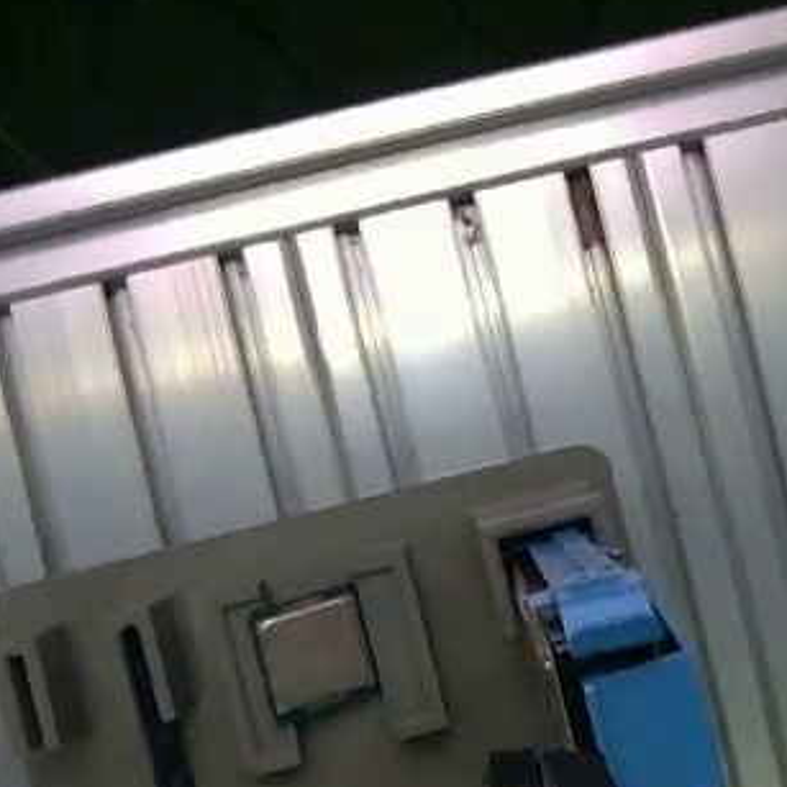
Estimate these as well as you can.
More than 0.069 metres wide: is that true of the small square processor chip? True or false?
false
